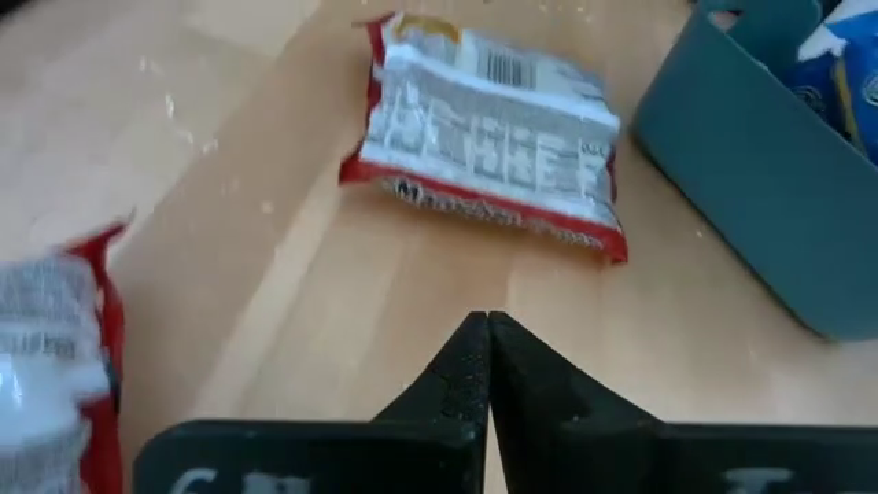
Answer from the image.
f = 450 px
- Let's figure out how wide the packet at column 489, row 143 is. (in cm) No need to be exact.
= 12
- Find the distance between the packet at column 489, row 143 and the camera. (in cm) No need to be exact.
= 20
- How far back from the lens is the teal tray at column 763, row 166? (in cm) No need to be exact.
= 22
